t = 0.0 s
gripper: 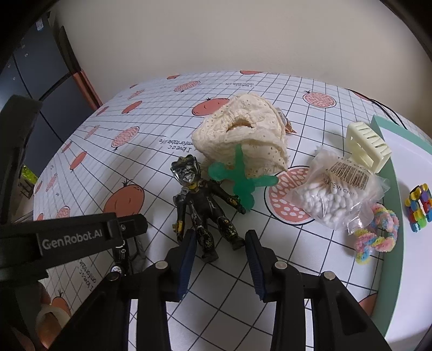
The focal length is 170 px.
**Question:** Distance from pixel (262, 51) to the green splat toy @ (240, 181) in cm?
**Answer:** 44.4 cm.

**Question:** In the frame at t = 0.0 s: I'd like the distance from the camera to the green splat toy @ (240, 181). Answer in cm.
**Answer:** 13.3 cm.

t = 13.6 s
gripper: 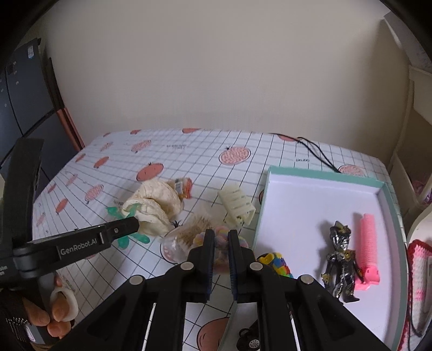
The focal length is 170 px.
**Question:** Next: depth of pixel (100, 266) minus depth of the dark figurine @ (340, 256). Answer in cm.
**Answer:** 6.9 cm.

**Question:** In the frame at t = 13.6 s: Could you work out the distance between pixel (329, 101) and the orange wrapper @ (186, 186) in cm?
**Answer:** 40.5 cm.

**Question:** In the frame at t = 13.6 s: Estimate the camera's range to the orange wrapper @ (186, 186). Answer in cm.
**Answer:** 28.2 cm.

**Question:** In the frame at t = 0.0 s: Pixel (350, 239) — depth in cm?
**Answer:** 10.5 cm.

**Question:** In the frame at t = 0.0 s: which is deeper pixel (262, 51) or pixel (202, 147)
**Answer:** Pixel (262, 51).

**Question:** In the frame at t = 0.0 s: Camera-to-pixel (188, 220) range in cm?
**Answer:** 15.0 cm.

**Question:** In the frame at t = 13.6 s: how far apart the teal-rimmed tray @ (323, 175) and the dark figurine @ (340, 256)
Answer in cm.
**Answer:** 14.2 cm.

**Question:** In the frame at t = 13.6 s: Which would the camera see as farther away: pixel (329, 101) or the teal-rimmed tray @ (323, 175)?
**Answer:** Pixel (329, 101).

